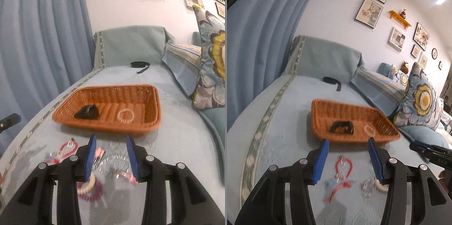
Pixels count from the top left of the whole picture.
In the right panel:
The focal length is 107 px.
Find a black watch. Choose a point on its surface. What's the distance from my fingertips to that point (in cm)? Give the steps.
Where the fingertips would meet: at (348, 142), depth ≈ 13.1 cm
Black watch: at (342, 127), depth ≈ 32.1 cm
Forward = object depth − fingertip depth = 32.1 − 13.1 = 19.0 cm
Right of the fingertips ≈ -1.9 cm
Down from the fingertips ≈ 0.5 cm
Total distance = √(forward² + right² + down²) = √(19.0² + (-1.9)² + 0.5²) = 19.1 cm
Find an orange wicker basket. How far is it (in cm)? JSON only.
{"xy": [321, 121], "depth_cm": 35.8}
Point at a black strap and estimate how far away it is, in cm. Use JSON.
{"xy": [332, 81], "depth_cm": 102.2}
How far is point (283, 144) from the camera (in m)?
0.23
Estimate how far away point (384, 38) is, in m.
1.20
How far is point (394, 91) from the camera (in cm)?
67.5
